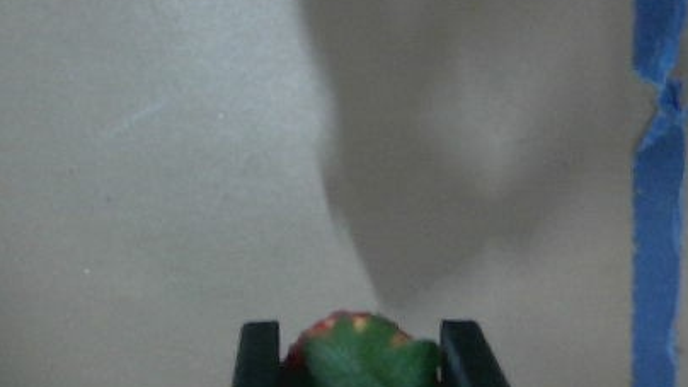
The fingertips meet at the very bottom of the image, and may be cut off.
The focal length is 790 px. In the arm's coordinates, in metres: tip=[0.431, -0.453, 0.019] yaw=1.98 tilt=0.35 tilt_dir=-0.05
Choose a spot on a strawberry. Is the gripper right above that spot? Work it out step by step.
Strawberry: pixel (360, 381)
Spot straight below the gripper: (371, 294)
Offset right in the image ≈ 0.001 m
Offset up in the image ≈ 0.016 m (measured parallel to the ground, though from here the point appears below the landing spot)
Image right, in the arm's axes = (cos(yaw), sin(yaw)) = (cos(1.98), sin(1.98)) = (-0.398, 0.917)
Image up, in the arm's axes = (-sin(yaw), cos(yaw)) = (-0.917, -0.398)
Move = offset right × image right + offset up × image up = 0.001 × (-0.398, 0.917) + 0.016 × (-0.917, -0.398) = (-0.015, -0.005) m
Goal = tip + move = (0.431, -0.453) + (-0.015, -0.005) = (0.416, -0.458) m
Distance to move = √((-0.015)² + (-0.005)²) = 0.016 m
Lined up (within 0.02 m)? 0.016 < 0.02, so yes
